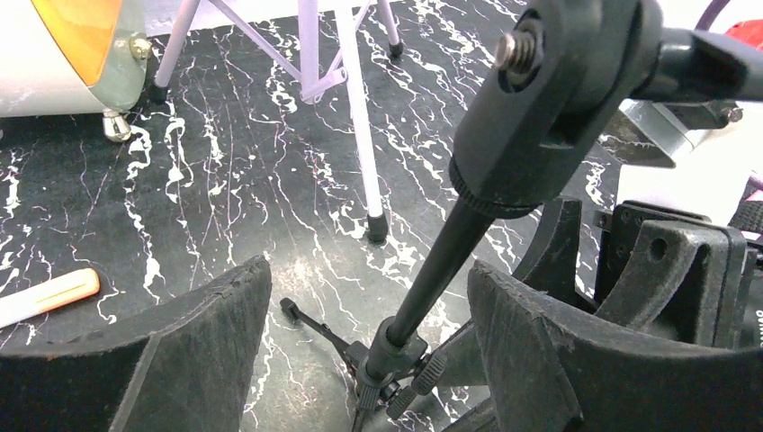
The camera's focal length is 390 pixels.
Query: distance left right from fingers to the black mic stand at pixel 431,270? Roughly is fine.
Result: Compared with the fingertips, the black mic stand at pixel 431,270 sits off to the side by 2 cm right.
Query: What's the horizontal offset of the lilac music stand at pixel 359,117 from the tool tip in this view? Roughly is fine.
Result: To be in line with the lilac music stand at pixel 359,117, the fingertips should slide 1 cm left.
Query: Determine the axial distance between the fingertips and the lilac music stand at pixel 359,117. Roughly is fine.
Result: Along the tool axis, the lilac music stand at pixel 359,117 sits beyond the tool tip by 19 cm.
